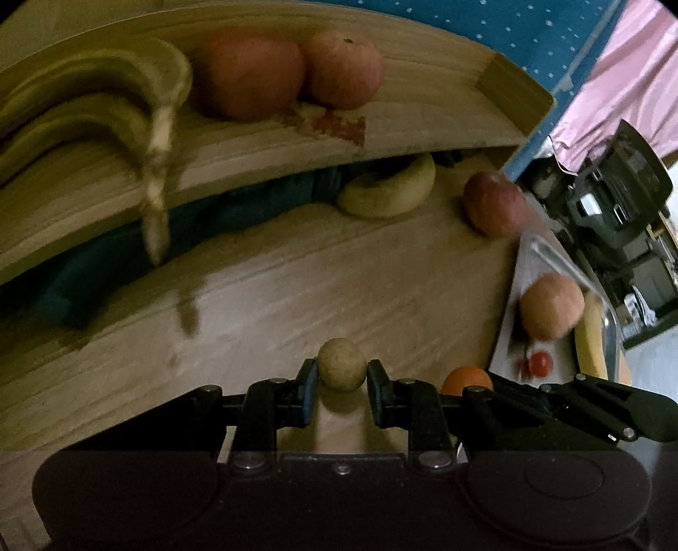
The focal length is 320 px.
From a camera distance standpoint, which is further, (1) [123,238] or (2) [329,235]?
(2) [329,235]

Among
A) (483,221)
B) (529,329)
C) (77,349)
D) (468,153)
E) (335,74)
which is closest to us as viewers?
(77,349)

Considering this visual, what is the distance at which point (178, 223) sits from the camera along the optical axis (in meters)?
0.163

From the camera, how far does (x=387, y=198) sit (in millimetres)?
239

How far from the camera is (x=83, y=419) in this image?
129 mm

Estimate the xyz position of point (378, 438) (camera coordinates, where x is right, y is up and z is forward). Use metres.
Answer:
(0.022, -0.088, 0.181)

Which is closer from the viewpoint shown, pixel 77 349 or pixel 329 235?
pixel 77 349

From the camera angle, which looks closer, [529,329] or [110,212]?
[110,212]

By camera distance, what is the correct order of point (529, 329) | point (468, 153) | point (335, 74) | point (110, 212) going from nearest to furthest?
point (110, 212)
point (335, 74)
point (529, 329)
point (468, 153)

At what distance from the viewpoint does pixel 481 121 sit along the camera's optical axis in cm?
28.3

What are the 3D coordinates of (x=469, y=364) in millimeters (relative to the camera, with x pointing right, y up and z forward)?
(97, -53, 224)

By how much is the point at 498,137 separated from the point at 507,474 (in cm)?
33.9

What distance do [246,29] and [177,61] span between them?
5.3 centimetres

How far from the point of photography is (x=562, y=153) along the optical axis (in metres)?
1.446

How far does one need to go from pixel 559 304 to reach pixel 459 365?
95mm

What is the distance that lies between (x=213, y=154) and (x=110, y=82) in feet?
0.260

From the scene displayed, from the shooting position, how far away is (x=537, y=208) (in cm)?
174.0

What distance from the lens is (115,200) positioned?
12.5cm

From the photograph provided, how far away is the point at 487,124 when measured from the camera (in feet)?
0.937

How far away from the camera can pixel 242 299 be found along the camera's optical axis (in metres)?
0.195

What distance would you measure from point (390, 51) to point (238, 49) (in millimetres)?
173

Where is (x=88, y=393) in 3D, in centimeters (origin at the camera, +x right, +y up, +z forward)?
(-15.0, -5.9, 13.6)

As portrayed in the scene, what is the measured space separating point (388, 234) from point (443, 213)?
75mm
